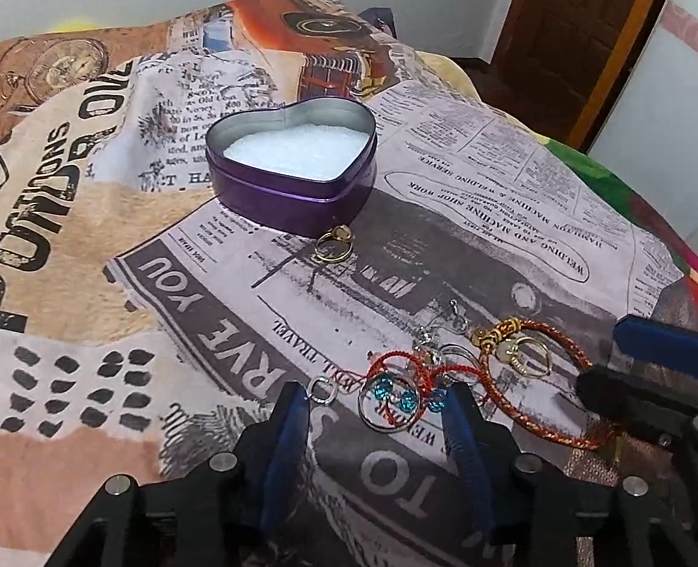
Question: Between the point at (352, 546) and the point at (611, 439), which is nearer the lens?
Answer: The point at (352, 546).

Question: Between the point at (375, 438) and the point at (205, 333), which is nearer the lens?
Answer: The point at (375, 438).

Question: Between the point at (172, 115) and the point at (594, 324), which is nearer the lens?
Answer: The point at (594, 324).

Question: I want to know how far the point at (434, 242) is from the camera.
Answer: 7.1in.

